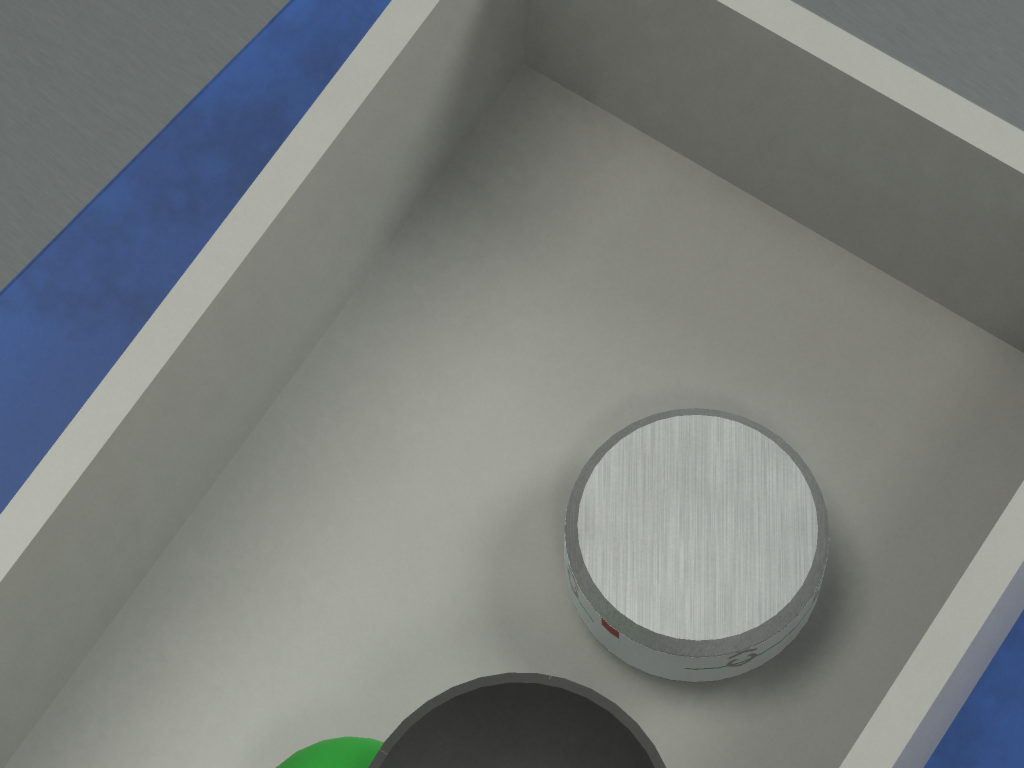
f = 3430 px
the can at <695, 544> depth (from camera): 1.095 m
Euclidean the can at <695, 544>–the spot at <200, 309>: 0.179 m
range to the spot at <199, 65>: 2.178 m
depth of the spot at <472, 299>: 1.167 m
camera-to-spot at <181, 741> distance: 1.107 m
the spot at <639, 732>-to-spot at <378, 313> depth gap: 0.161 m
